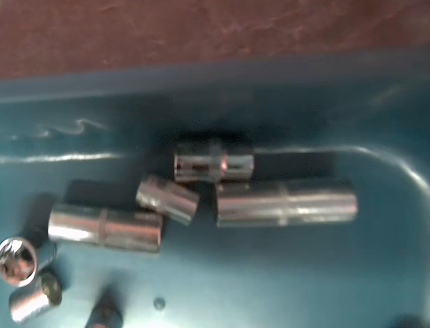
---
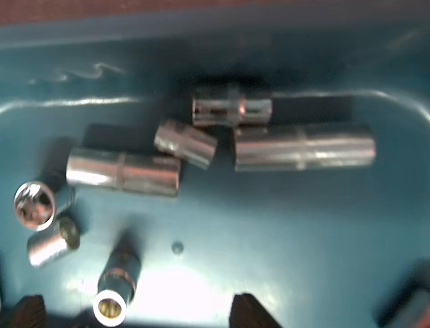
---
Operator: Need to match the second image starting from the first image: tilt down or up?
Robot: down
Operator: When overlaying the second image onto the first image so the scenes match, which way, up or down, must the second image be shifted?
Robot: down
